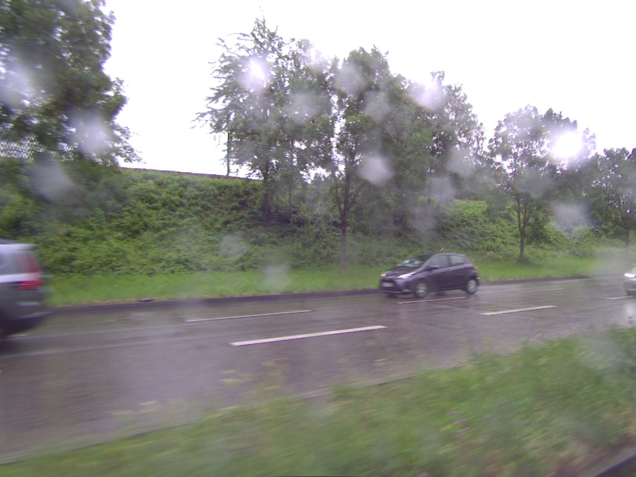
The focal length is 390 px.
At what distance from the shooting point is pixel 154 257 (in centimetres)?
1781

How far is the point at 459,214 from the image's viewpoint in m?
36.5

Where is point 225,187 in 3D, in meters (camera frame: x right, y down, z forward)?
(-6.49, -3.46, 27.39)

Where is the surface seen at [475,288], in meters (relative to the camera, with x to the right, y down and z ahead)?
(5.89, 1.82, 14.62)

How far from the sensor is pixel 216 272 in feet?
53.9

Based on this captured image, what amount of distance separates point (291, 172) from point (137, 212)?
345 inches

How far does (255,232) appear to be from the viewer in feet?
76.4

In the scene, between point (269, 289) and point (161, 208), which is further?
point (161, 208)

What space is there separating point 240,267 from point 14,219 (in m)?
10.4

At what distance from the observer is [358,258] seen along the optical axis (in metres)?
22.8

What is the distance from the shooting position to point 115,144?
74.1ft

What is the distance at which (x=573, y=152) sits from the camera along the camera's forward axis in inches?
997

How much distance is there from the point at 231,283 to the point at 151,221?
31.2 ft

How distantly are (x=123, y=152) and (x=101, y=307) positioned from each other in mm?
16700

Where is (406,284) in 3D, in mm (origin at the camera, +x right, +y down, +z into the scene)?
(3107, 1572, 13750)

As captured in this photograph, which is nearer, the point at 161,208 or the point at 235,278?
the point at 235,278

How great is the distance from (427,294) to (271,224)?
536 inches

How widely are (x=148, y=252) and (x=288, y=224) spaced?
32.1 ft

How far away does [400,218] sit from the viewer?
32150mm

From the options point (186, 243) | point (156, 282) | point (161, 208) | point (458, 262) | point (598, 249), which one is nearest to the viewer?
point (156, 282)

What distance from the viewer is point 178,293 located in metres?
12.0

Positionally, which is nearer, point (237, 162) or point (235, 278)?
point (235, 278)

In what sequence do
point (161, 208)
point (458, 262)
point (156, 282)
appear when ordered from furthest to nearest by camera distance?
point (161, 208), point (458, 262), point (156, 282)
